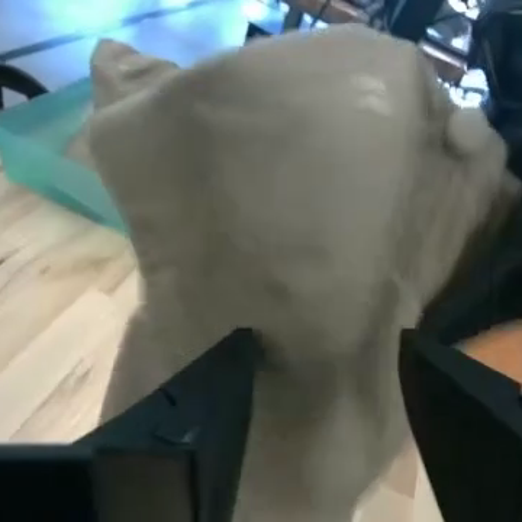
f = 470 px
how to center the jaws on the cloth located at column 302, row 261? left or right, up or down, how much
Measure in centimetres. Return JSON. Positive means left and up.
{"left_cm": 0.7, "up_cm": 1.6}
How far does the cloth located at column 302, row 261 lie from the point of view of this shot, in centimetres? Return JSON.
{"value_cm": 11.8}
